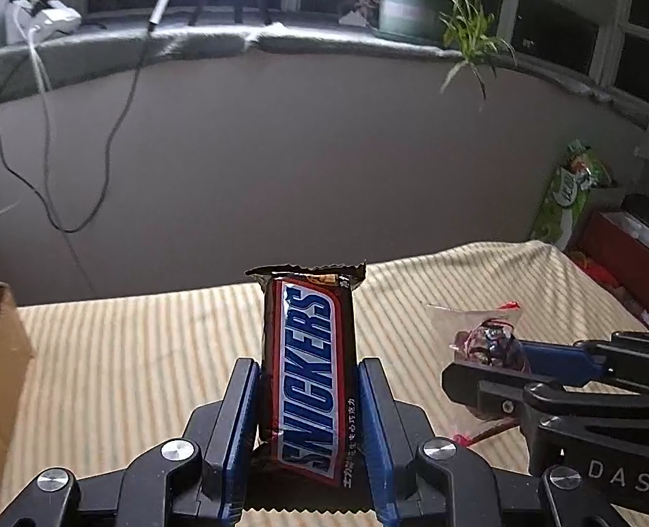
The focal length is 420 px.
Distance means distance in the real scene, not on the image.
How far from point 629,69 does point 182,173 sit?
2230 millimetres

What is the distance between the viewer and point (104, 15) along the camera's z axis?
3.393 feet

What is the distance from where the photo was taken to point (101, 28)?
0.622m

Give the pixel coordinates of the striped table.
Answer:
(154, 355)

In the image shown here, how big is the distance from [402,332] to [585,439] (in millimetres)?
259

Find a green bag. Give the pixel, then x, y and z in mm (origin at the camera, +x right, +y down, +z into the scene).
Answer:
(576, 192), at (577, -160, 830)

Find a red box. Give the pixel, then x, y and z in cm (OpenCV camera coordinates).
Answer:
(639,252), at (68.8, -2.3, 73.0)

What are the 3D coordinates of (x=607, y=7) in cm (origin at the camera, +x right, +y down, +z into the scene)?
(141.0, -125.4, 142.9)

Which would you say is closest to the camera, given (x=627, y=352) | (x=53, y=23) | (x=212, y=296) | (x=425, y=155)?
(x=627, y=352)

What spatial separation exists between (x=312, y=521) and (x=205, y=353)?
149 millimetres

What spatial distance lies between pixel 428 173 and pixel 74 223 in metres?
0.643

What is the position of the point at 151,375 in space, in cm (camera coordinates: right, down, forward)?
(-12.4, 8.1, 27.8)

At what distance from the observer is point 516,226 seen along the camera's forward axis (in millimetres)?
949

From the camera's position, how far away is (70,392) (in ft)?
0.821

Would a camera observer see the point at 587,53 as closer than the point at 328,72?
No

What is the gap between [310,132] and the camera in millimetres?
655

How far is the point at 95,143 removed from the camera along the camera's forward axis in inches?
21.55

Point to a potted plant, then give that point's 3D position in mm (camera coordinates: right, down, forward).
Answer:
[419,2], at (168, -452, 616)

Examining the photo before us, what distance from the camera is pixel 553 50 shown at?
154.2 cm

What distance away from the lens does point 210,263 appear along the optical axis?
734mm

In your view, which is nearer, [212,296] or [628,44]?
[212,296]
